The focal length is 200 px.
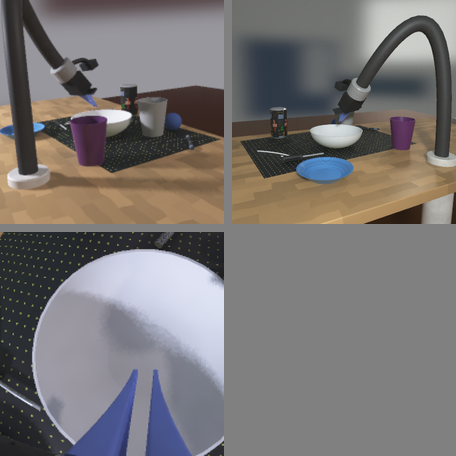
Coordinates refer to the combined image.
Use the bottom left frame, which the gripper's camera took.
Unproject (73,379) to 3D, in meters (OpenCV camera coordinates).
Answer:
(-0.039, 0.036, 0.195)

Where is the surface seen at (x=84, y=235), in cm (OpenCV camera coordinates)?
(-4.8, -15.4, 26.2)

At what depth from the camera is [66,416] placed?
6.57 inches

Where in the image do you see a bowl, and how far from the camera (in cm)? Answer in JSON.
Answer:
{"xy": [146, 334], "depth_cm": 21.2}

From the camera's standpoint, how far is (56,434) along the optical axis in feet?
0.676

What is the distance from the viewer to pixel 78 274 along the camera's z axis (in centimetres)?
18.1

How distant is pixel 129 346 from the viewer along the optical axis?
21.2 centimetres

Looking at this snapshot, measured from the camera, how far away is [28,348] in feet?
0.765

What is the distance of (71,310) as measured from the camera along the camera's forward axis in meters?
0.199

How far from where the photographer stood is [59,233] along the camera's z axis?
27.1 centimetres

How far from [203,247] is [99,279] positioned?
0.158m

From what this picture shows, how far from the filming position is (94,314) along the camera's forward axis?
21.2 centimetres
